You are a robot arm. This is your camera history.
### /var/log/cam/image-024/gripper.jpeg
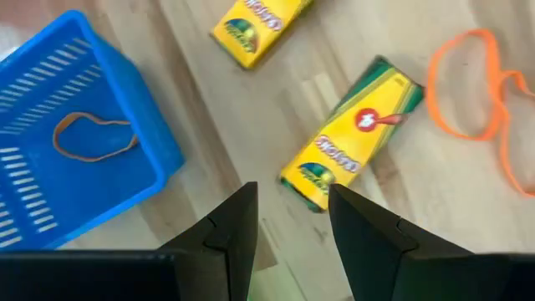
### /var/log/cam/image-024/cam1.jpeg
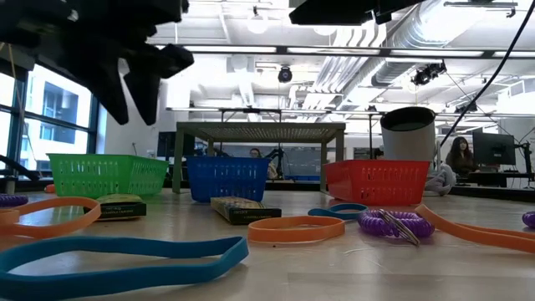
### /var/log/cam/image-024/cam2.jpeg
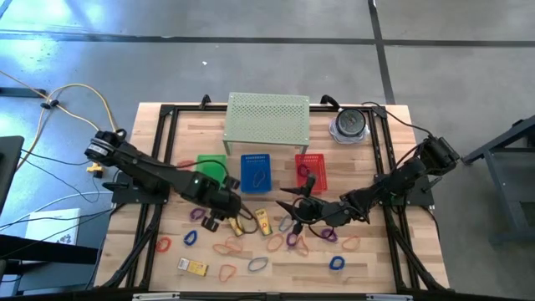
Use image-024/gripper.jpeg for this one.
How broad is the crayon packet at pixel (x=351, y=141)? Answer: 37 mm
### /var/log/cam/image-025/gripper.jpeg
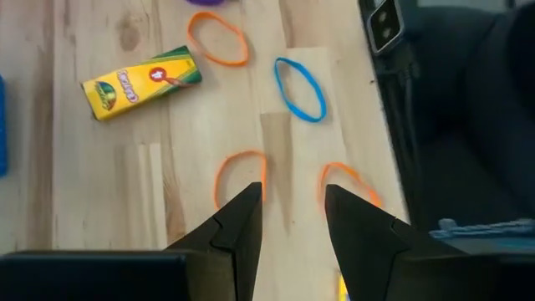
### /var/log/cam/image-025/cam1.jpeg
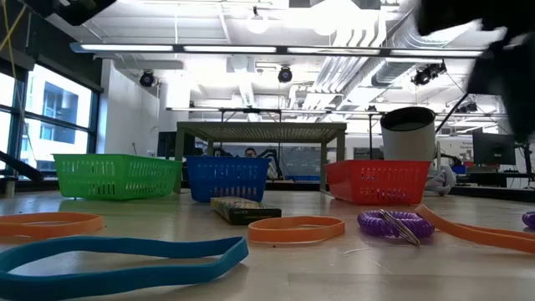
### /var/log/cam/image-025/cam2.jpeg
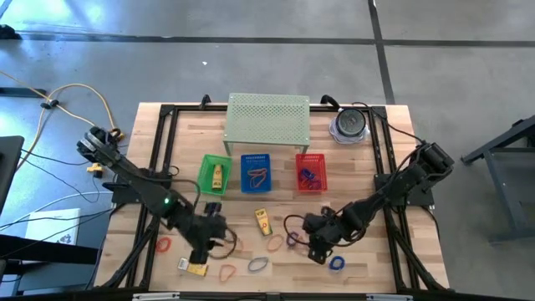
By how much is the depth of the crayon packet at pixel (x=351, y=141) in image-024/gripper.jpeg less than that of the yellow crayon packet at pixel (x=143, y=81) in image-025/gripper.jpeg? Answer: 71 mm
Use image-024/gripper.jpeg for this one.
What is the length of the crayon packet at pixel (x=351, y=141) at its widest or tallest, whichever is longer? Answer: 98 mm
